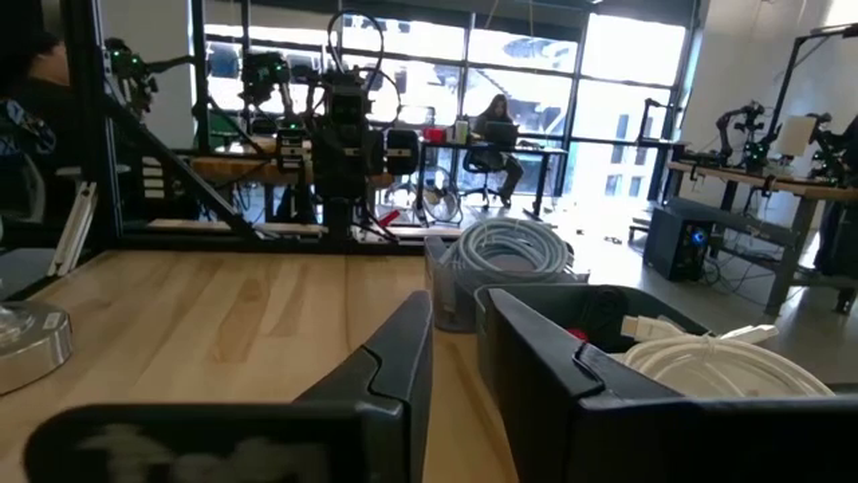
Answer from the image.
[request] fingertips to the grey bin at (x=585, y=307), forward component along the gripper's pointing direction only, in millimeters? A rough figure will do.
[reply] around 325 mm
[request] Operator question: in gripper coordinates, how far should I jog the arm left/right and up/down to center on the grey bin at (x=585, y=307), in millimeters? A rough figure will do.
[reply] right 160 mm, down 182 mm
